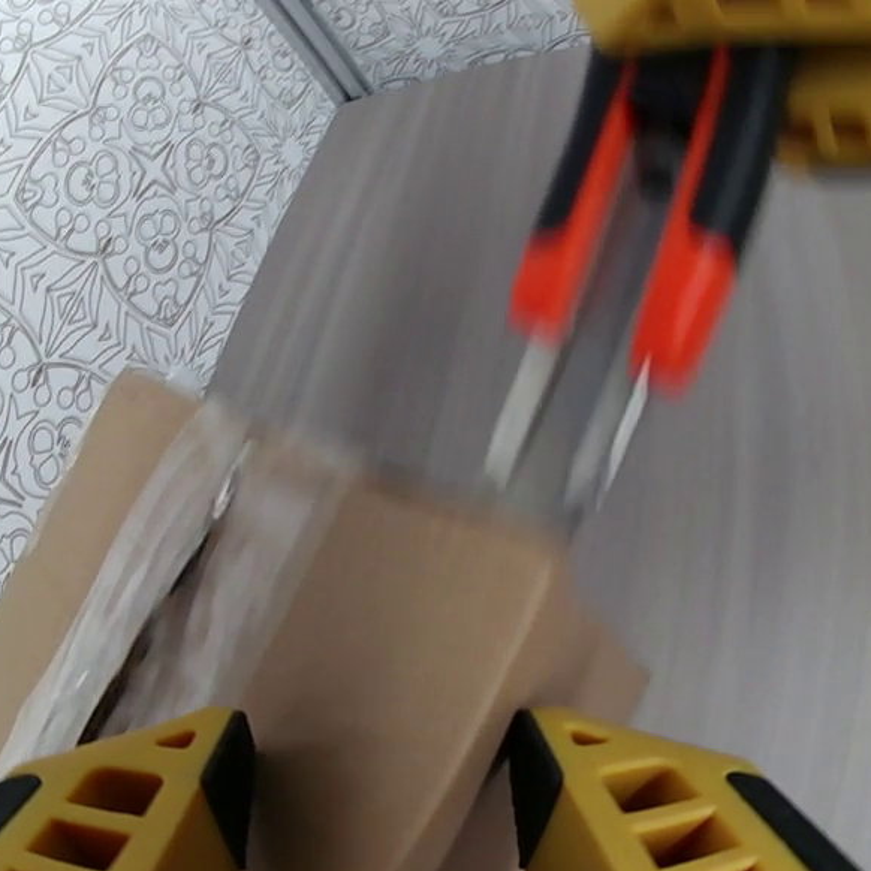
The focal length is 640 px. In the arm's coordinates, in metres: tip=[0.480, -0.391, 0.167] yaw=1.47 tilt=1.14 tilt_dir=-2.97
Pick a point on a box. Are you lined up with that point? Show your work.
Box: pixel (382, 620)
Spot straight below the gripper: (389, 744)
Gap right in the picture ≈ 0.004 m
Gap up in the picture ≈ 0.018 m
Picture right, in the arm's axes = (cos(yaw), sin(yaw)) = (cos(1.47), sin(1.47)) = (0.101, 0.995)
Picture up, in the arm's axes = (-sin(yaw), cos(yaw)) = (-0.995, 0.101)
Move = gap right × picture right + gap up × picture up = 0.004 × (0.101, 0.995) + 0.018 × (-0.995, 0.101) = (-0.018, 0.006) m
Target = tip + move = (0.480, -0.391) + (-0.018, 0.006) = (0.462, -0.385) m
Distance to move = √((-0.018)² + 0.006²) = 0.019 m
Lined up (within 0.02 m)? 0.019 < 0.02, so yes
